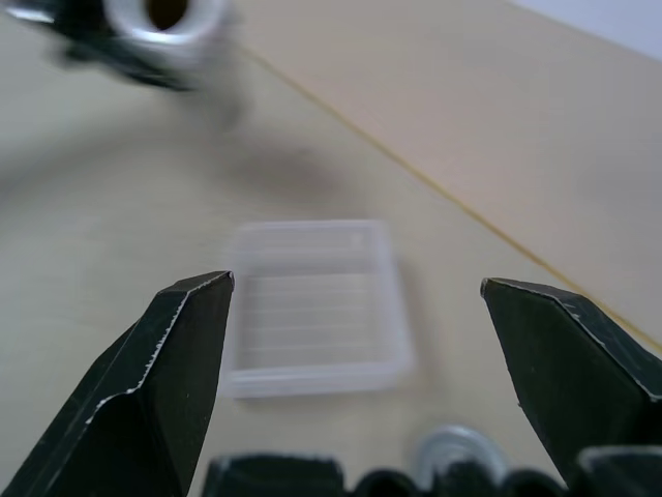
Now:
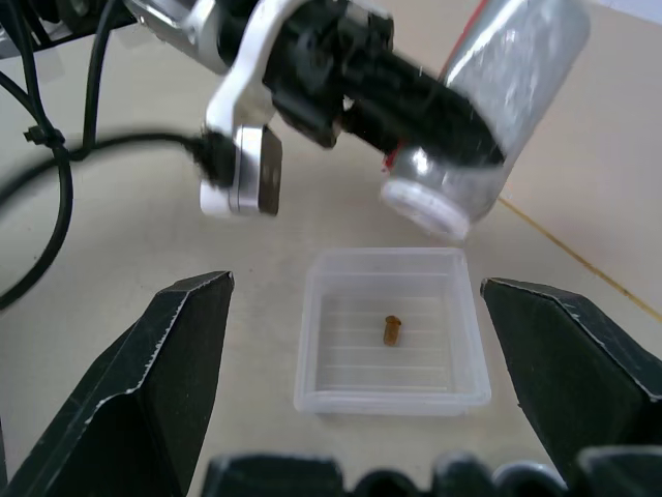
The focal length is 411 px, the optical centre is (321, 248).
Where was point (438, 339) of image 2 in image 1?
[361, 312]
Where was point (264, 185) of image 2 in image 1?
moved
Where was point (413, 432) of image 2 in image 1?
[339, 407]
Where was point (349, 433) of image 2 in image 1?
[272, 416]
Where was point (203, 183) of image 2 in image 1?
moved
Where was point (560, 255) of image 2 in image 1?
[475, 224]
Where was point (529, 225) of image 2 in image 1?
[445, 197]
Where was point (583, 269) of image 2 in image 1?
[496, 237]
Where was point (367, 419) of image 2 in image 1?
[292, 400]
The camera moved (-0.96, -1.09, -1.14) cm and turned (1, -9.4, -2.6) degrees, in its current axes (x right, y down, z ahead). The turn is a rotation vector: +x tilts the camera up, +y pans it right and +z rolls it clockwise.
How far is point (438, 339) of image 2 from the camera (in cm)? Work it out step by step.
Same point in image 1: (361, 312)
Lens distortion: small
Without the rotation = (361, 312) rotated by (-1, 9.4, 2.6) degrees = (428, 325)
Disparity in y = 325 - 339 = -14 px
Pixels from centre = 325 - 248 = 77 px
Depth = (focal length * move down - pixels from centre * move ahead) / disparity = (411 * (-1.09) - 77 * (-1.14)) / (-14) = (-447.99 - (-87.78)) / (-14) = -360.21 / (-14) = 25.7 cm
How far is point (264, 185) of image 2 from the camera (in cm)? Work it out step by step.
Same point in image 1: it moved, so can't triangulate
Depth by eye: about 17.5 cm
